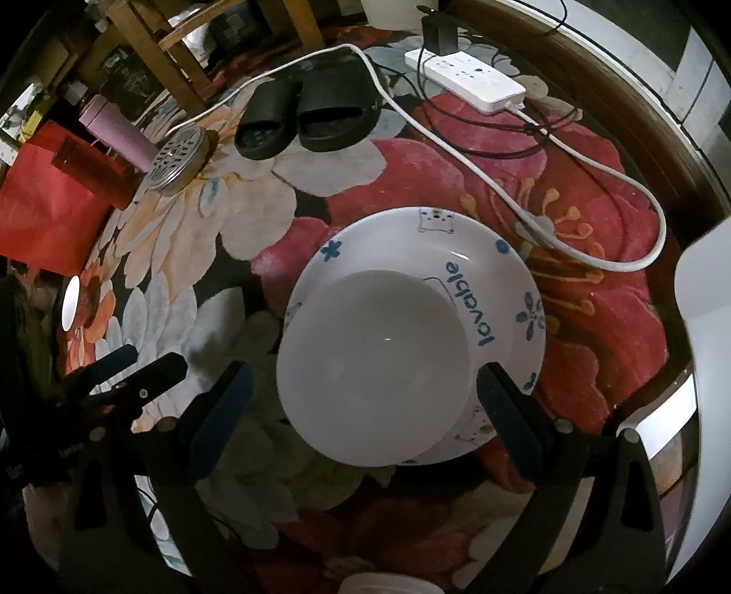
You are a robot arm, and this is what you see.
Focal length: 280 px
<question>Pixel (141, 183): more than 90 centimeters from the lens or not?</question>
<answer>no</answer>
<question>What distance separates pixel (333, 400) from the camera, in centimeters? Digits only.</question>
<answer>15.3</answer>
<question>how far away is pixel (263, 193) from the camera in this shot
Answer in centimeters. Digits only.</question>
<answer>31.9</answer>
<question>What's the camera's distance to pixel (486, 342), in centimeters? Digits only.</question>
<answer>19.2</answer>
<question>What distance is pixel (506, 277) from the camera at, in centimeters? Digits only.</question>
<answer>18.9</answer>
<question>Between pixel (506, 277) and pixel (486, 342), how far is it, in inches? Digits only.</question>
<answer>2.0</answer>
